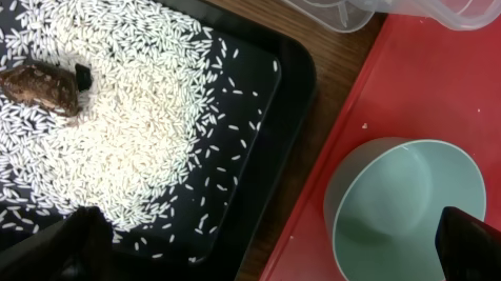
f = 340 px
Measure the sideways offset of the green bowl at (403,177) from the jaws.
right by 11 centimetres

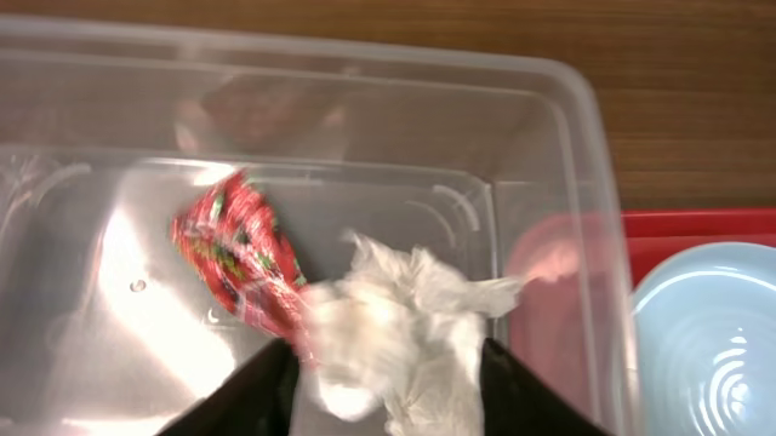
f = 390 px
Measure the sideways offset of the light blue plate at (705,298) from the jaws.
right by 19 centimetres

